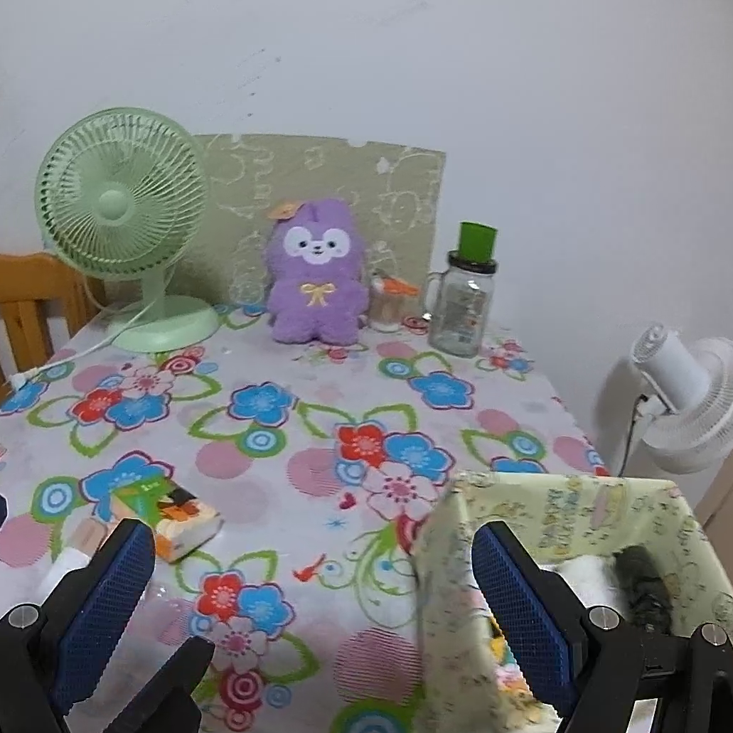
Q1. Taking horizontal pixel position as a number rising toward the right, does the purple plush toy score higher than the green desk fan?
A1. Yes

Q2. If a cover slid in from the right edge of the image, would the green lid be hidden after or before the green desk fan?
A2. Before

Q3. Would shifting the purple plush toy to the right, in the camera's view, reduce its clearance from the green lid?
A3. Yes

